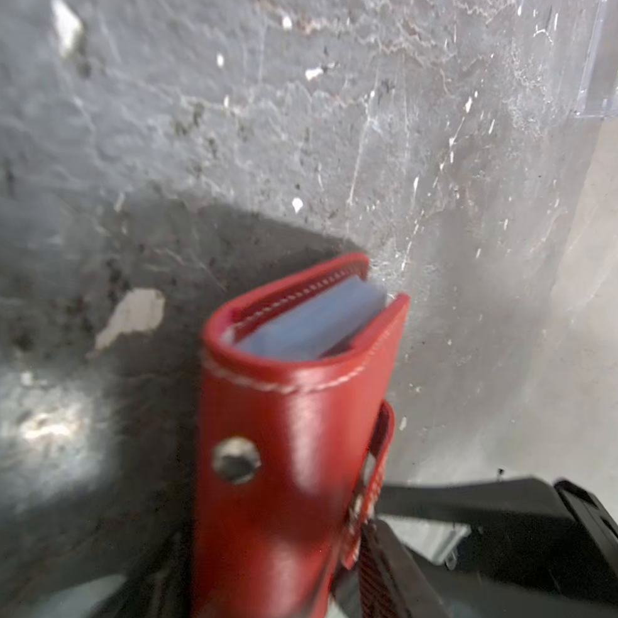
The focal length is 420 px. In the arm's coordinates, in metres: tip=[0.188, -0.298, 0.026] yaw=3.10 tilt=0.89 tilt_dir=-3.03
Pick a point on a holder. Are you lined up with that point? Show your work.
Holder: pixel (285, 479)
Where the gripper would land if it went straight down: (276, 558)
Gap right in the picture ≈ -0.010 m, after correcting for the viewing angle (in raw pixels, the point is right of the landing spot)
Gap up in the picture ≈ 0.033 m
Picture right, in the arm's axes = (cos(yaw), sin(yaw)) = (cos(3.10), sin(3.10)) = (-0.999, 0.042)
Picture up, in the arm's axes = (-sin(yaw), cos(yaw)) = (-0.042, -0.999)
Move = gap right × picture right + gap up × picture up = -0.010 × (-0.999, 0.042) + 0.033 × (-0.042, -0.999) = (0.009, -0.033) m
Goal = tip + move = (0.188, -0.298) + (0.009, -0.033) = (0.197, -0.331) m
Length of the move = √(0.009² + (-0.033)²) = 0.034 m
Lined up (within 0.02 m)? 0.034 ≥ 0.02, so no
